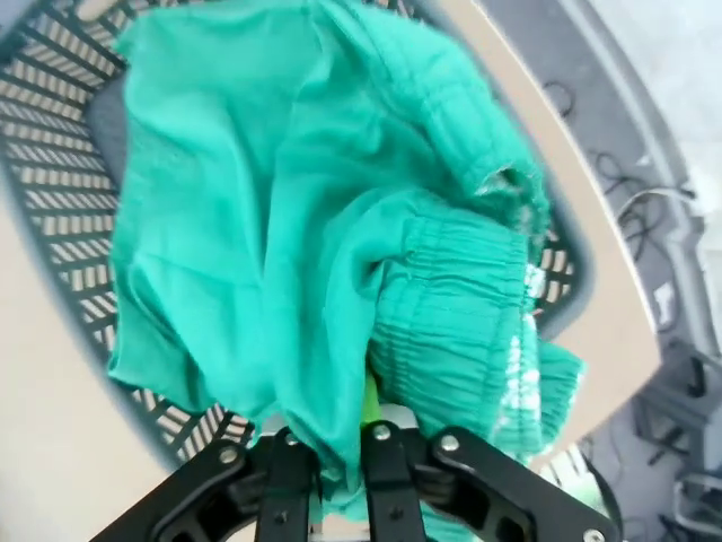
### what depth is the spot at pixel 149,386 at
18.6 centimeters from the camera.

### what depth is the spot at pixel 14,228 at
26.7 centimeters from the camera.

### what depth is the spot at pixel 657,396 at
111.2 centimeters from the camera.

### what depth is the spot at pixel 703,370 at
112.1 centimeters from the camera.

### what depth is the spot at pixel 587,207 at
28.7 centimeters from the camera.

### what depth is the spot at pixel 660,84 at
99.1 centimeters from the camera.

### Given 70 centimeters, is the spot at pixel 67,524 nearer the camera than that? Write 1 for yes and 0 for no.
1

